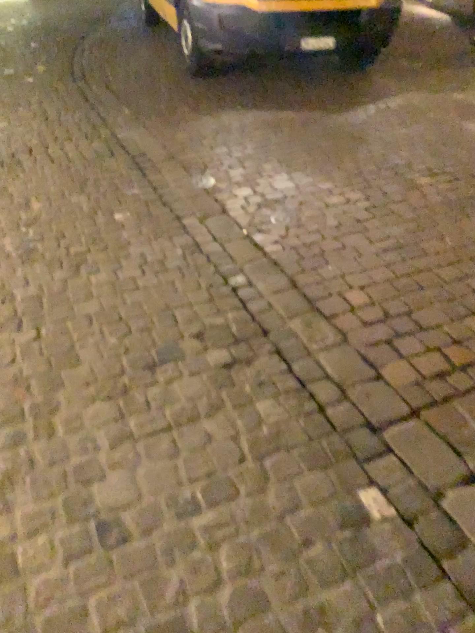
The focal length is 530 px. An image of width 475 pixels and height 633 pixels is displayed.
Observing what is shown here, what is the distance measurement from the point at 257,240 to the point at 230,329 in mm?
726

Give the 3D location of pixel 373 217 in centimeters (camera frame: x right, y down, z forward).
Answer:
(72, -48, 277)

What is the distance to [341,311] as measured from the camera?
2.11m

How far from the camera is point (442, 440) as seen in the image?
5.15 feet

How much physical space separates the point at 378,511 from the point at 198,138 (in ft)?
10.5

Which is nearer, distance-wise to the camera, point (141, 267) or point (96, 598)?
point (96, 598)

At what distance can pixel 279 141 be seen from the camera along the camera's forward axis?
3.83 metres

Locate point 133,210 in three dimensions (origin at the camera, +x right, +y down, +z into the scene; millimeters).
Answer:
(-570, -552, 2941)

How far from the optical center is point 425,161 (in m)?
3.42

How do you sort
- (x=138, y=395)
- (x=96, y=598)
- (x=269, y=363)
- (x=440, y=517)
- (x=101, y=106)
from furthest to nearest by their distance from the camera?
(x=101, y=106) → (x=269, y=363) → (x=138, y=395) → (x=440, y=517) → (x=96, y=598)

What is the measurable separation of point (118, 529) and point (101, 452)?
0.86 ft

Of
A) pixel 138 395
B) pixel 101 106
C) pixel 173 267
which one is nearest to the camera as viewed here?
pixel 138 395

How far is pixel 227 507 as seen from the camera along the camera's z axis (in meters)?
1.39

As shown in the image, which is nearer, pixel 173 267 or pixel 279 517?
pixel 279 517

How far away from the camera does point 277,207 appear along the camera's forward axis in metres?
2.91

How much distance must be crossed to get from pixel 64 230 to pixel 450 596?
2319 millimetres

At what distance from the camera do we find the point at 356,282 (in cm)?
228

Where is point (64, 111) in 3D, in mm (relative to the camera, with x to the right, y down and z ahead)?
(-1509, -1740, 4648)

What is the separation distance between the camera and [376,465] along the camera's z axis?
151 cm

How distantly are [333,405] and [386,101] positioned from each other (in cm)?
380

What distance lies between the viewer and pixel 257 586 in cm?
122

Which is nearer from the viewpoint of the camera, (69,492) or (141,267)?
(69,492)

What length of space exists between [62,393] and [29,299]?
2.05 ft
